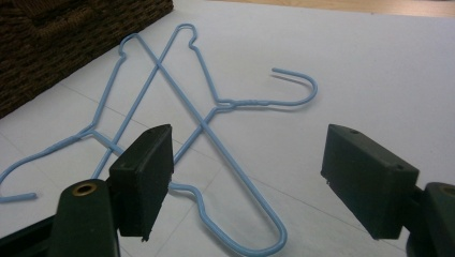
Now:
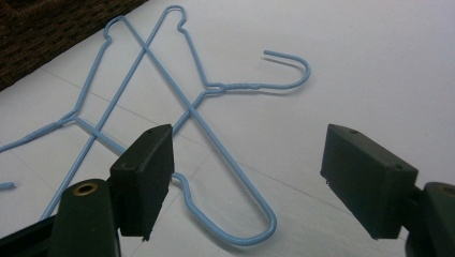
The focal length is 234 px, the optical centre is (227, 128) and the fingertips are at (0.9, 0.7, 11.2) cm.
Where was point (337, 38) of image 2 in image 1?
[342, 56]
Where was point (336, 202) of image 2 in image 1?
[344, 216]
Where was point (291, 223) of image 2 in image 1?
[301, 236]
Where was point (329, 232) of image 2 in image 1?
[338, 246]
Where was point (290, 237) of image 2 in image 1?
[300, 250]
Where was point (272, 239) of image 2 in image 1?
[282, 251]
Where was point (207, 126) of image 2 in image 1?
[219, 141]
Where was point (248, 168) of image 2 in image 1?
[258, 182]
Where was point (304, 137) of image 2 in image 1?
[312, 153]
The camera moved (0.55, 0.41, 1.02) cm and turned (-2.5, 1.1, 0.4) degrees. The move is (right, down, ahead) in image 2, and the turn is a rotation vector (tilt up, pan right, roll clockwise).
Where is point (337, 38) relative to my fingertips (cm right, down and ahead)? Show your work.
Match in image 1: (342, 56)
Lens distortion: small
With the camera's turn undone = (342, 56) rotated by (2.5, -1.1, -0.4) degrees = (338, 45)
Disparity in y = 45 - 38 = 7 px, too small to triangulate
Depth ~ 25.4 cm
Right of the camera ~ 12.1 cm
Down from the camera ~ -9.9 cm
Offset = (right, down, depth) - fingertips = (12.1, -9.9, 25.4) - (0.9, 0.7, 11.2) = (11.2, -10.6, 14.2) cm
Between the fingers? no
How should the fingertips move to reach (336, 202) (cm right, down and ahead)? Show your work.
Match in image 1: (344, 216)
Lens distortion: small
With the camera's turn undone = (344, 216) rotated by (2.5, -1.1, -0.4) degrees = (337, 203)
Disparity in x = 337 - 336 = 1 px, too small to triangulate
Depth ~ 14.5 cm
Right of the camera = (x - centre x) * depth / focal length = (336 - 227) * 14.5 / 234 = 6.8 cm
Down from the camera = (y - centre y) * depth / focal length = (202 - 128) * 14.5 / 234 = 4.6 cm
Offset = (right, down, depth) - fingertips = (6.8, 4.6, 14.5) - (0.9, 0.7, 11.2) = (5.9, 3.9, 3.3) cm
Between the fingers? no
